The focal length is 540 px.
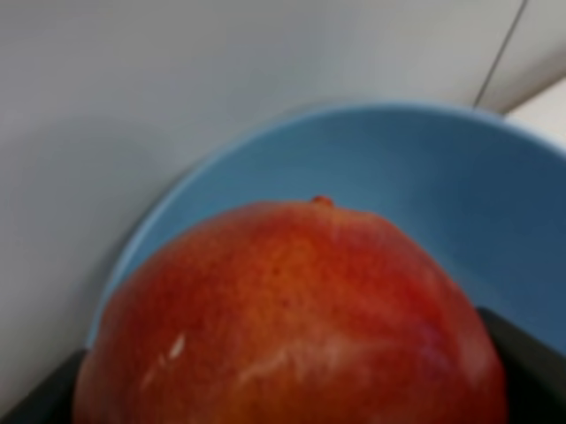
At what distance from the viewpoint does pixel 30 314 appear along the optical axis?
9.99 inches

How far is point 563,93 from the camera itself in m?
0.33

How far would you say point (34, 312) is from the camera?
255mm

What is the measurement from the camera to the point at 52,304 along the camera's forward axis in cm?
25.9

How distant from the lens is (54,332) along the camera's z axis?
0.27 m
